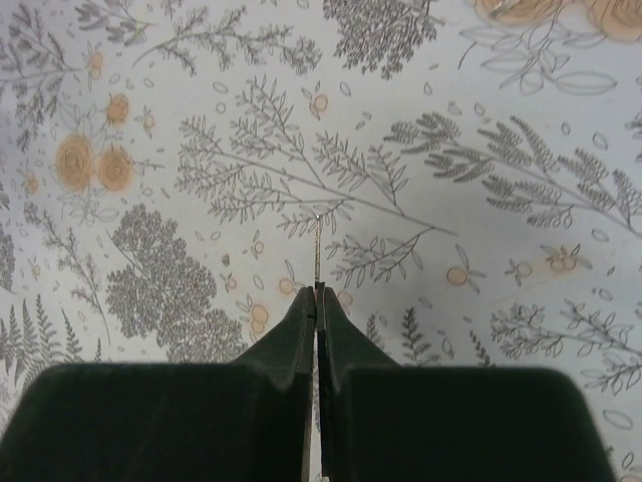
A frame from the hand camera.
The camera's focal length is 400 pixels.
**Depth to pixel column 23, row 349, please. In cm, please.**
31.5

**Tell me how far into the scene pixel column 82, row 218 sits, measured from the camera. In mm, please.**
276

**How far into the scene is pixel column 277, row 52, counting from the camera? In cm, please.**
20.6

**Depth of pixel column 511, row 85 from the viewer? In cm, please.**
16.4

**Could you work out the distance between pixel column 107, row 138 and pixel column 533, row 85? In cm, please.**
25.1

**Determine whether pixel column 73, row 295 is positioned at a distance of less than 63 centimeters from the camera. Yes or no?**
Yes

